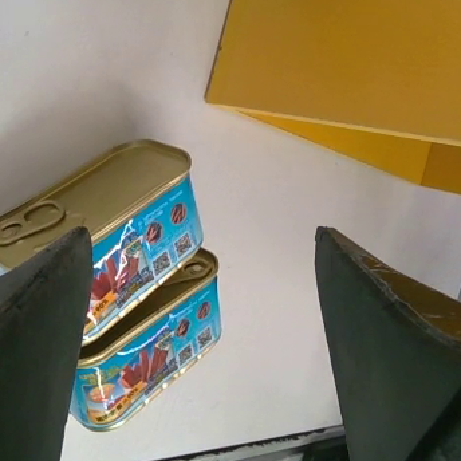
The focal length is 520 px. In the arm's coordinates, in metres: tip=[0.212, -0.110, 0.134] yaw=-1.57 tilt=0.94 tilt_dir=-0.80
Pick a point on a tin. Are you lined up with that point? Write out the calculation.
Tin: at (130, 196)
Where the gripper would land if lowered vertically: (5, 163)
Error right in the image ≈ 0.036 m
Error up in the image ≈ -0.014 m
Image right, in the arm's axes = (cos(yaw), sin(yaw)) = (cos(-1.57), sin(-1.57)) = (0.001, -1.000)
Image up, in the arm's axes = (-sin(yaw), cos(yaw)) = (1.000, 0.001)
Move = error right * image right + error up * image up = 0.036 * (0.001, -1.000) + (-0.014) * (1.000, 0.001) = (-0.014, -0.036) m
Goal = tip + move = (0.212, -0.110) + (-0.014, -0.036) = (0.198, -0.146) m
Length of the move = sqrt((-0.014)^2 + (-0.036)^2) = 0.039 m
Lined up (within 0.02 m)? 0.039 >= 0.02, so no
